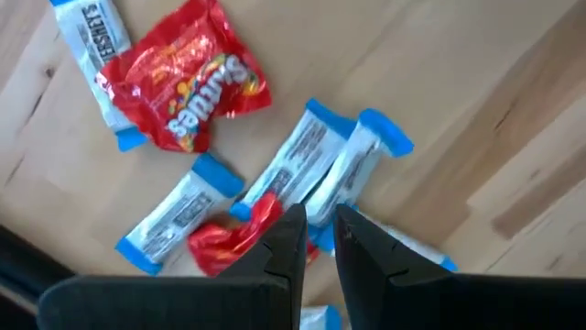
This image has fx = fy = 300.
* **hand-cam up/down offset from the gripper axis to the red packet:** up by 39 mm
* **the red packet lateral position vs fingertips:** left by 63 mm
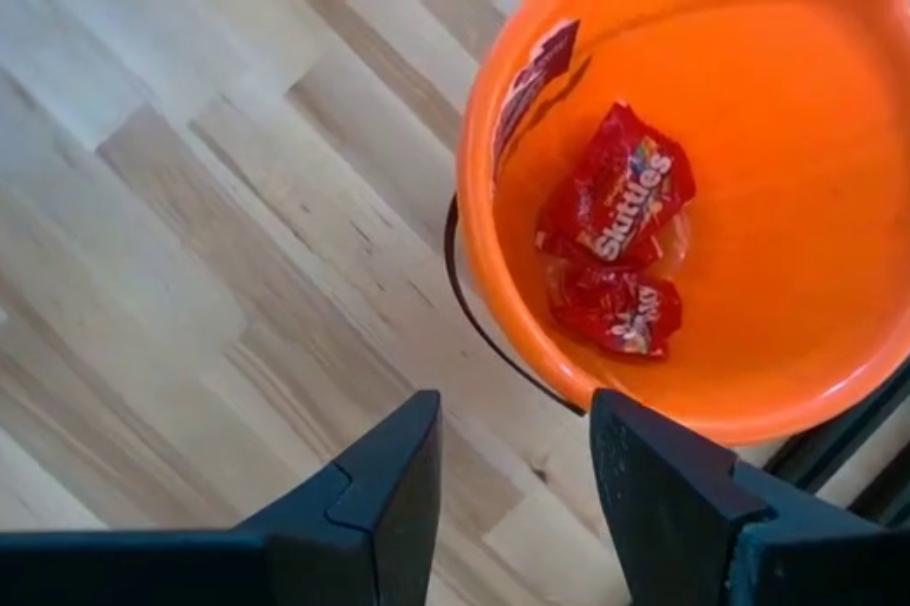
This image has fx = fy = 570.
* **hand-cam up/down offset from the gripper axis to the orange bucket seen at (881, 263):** up by 2 mm
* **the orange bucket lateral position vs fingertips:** right by 137 mm
